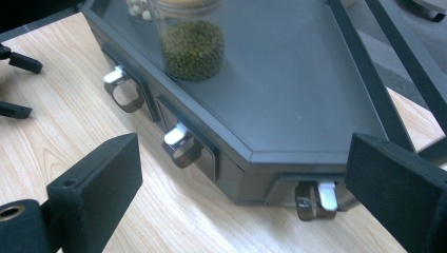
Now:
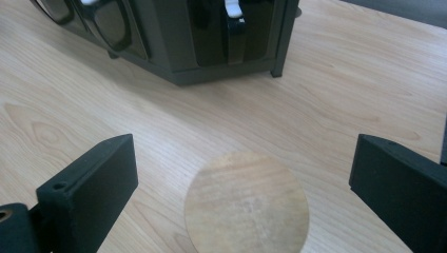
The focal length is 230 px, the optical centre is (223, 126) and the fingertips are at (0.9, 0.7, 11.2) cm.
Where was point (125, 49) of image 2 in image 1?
[194, 161]
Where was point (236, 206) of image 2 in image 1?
out of view
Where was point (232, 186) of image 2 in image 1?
out of view
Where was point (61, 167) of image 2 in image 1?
out of view
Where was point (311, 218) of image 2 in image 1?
out of view
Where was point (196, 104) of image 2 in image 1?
[254, 233]
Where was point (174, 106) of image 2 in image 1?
[232, 230]
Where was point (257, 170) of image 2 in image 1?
out of view
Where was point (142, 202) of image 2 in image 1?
out of view
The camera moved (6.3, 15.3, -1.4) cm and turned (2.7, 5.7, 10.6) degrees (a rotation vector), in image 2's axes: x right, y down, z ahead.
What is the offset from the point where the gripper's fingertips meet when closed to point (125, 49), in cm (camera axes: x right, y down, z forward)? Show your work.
Match in image 1: (194, 161)
Lens distortion: small
Without the rotation = (194, 161) rotated by (-2.7, -5.7, -10.6) degrees = (178, 180)
Parallax in y = 180 − 49 = 131 px
Pixels from centre = 180 − 126 = 54 px
Depth = (focal length × move down − pixels from centre × move ahead) ÷ parallax = (230 × 15.3 − 54 × (-1.4)) ÷ 131 = (3519 − (-75.6)) ÷ 131 = 3594.6 ÷ 131 = 27.4 cm
Right of the camera = (x − centre x) × depth ÷ focal length = (125 − 223) × 27.4 ÷ 230 = -11.7 cm
Down from the camera = (y − centre y) × depth ÷ focal length = (49 − 126) × 27.4 ÷ 230 = -9.2 cm
Offset = (right, down, depth) − fingertips = (-11.7, -9.2, 27.4) − (0.9, 0.7, 11.2) = (-12.6, -9.9, 16.2) cm
If I closed now, would that point be between the fingertips? no
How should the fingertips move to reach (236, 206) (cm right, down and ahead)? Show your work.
Match in image 1: out of view, so can't triangulate
Depth ≈ 12.0 cm
Right of the camera = (x − centre x) × depth ÷ focal length = (236 − 223) × 12.0 ÷ 230 = 0.7 cm
Down from the camera = (y − centre y) × depth ÷ focal length = (206 − 126) × 12.0 ÷ 230 = 4.2 cm
Offset = (right, down, depth) − fingertips = (0.7, 4.2, 12.0) − (0.9, 0.7, 11.2) = (-0.2, 3.5, 0.8) cm
If I closed now, would that point be between the fingertips? no
